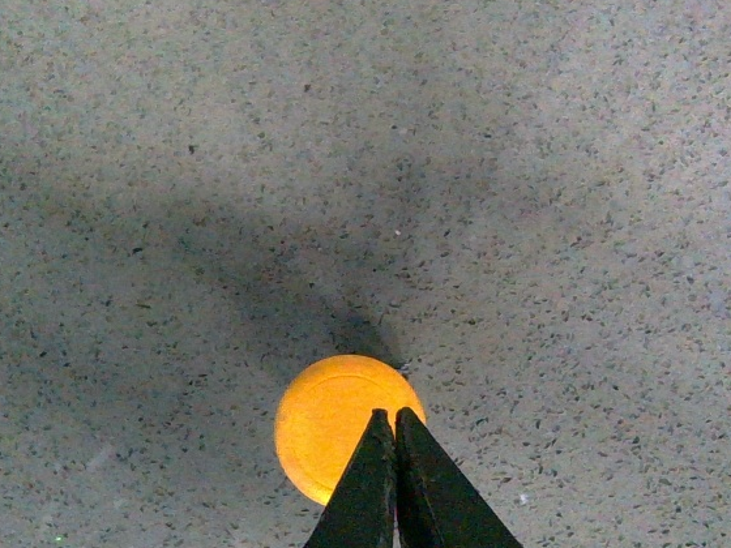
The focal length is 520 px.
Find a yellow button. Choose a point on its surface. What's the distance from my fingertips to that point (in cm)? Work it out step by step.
Where the fingertips would meet: pixel (392, 424), depth: about 10.0 cm
Yellow button: pixel (326, 406), depth: about 12.4 cm
Ahead = object depth - fingertip depth = 12.4 - 10.0 = 2.4 cm
Right of the fingertips: about -1.4 cm
Down from the fingertips: about 0.1 cm
Straight-line distance = sqrt(ahead^2 + right^2 + down^2) = sqrt(2.4^2 + (-1.4)^2 + 0.1^2) = 2.8 cm
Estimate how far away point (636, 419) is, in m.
0.186
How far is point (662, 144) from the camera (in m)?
0.200
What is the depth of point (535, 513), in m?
0.184
